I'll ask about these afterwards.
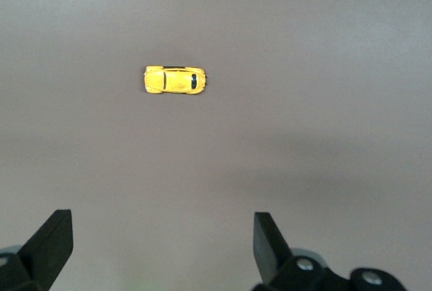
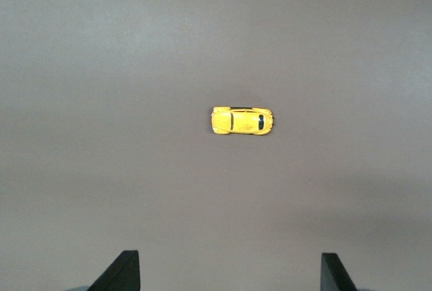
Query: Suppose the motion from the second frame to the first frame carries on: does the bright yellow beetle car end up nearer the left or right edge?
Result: Left
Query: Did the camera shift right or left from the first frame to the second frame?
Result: Left
